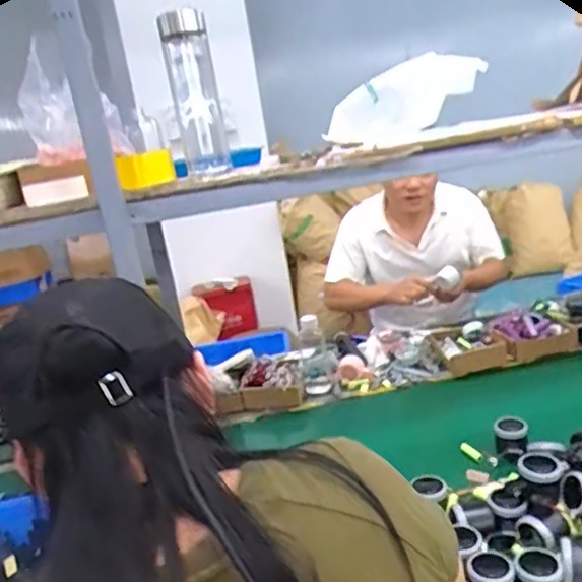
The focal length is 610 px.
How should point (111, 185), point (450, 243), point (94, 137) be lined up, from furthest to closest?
point (450, 243)
point (111, 185)
point (94, 137)

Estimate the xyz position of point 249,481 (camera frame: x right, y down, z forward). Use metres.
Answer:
(-0.030, 0.138, 0.442)

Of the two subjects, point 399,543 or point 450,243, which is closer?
point 399,543

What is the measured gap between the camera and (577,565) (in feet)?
2.700

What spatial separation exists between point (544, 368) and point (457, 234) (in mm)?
637

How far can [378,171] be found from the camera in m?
0.896

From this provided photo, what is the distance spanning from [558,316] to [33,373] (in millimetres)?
1399

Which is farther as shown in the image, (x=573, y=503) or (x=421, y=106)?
(x=421, y=106)

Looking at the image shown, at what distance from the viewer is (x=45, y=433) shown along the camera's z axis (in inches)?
18.41

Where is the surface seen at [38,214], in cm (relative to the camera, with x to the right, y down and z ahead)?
(-35.0, -10.6, 84.8)

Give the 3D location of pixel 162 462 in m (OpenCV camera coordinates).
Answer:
(-0.095, 0.126, 0.449)

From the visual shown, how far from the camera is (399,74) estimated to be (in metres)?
1.085

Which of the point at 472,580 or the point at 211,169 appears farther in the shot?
the point at 211,169

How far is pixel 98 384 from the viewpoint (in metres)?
0.447

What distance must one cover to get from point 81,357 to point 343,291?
1.670m

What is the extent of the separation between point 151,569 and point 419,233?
66.98 inches

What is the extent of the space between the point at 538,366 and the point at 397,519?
1.180m

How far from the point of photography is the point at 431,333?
1652 millimetres

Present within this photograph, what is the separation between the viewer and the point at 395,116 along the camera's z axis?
107.6cm

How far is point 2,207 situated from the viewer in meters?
0.905

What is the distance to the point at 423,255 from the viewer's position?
6.531ft

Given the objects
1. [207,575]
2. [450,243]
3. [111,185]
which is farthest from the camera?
[450,243]

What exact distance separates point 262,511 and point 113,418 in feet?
0.426
